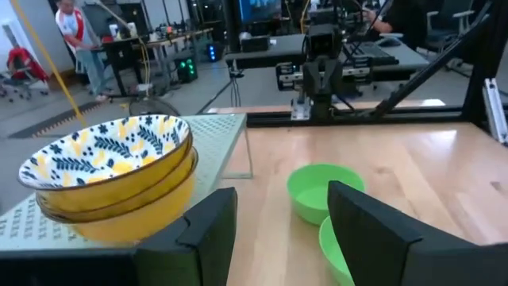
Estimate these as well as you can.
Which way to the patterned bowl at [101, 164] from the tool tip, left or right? left
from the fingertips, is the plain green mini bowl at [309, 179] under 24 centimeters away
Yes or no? no
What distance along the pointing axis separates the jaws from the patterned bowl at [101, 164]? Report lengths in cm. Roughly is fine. 12
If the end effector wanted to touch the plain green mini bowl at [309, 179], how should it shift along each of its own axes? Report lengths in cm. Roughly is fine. right by 8, down by 16, forward by 31
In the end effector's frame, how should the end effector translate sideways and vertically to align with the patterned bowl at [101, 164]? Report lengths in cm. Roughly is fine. left by 16, down by 4
